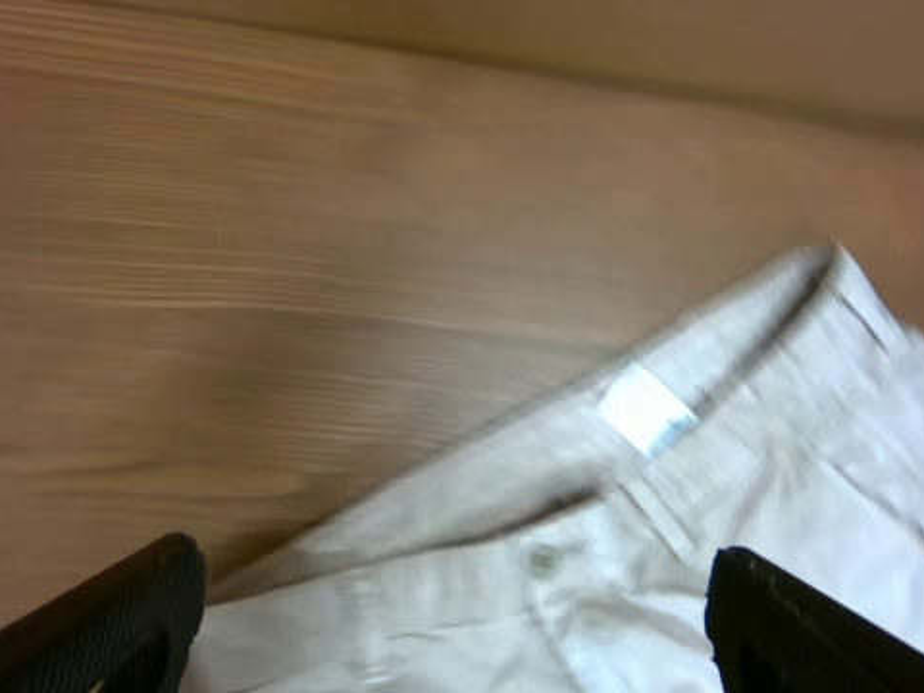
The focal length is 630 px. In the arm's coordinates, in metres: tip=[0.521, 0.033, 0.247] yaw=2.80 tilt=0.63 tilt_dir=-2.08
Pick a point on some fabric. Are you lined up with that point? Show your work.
Fabric: pixel (507, 578)
Spot straight below the gripper: (402, 483)
Error right in the image ≈ 0.057 m
Error up in the image ≈ -0.049 m
Image right, in the arm's axes = (cos(yaw), sin(yaw)) = (cos(2.80), sin(2.80)) = (-0.942, 0.335)
Image up, in the arm's axes = (-sin(yaw), cos(yaw)) = (-0.335, -0.942)
Move = error right · image right + error up · image up = 0.057 · (-0.942, 0.335) + (-0.049) · (-0.335, -0.942) = (-0.037, 0.065) m
New position = tip + move = (0.521, 0.033) + (-0.037, 0.065) = (0.484, 0.098) m
Length of the move = √((-0.037)² + 0.065²) = 0.075 m
Lined up (within 0.02 m)? 0.075 ≥ 0.02, so no
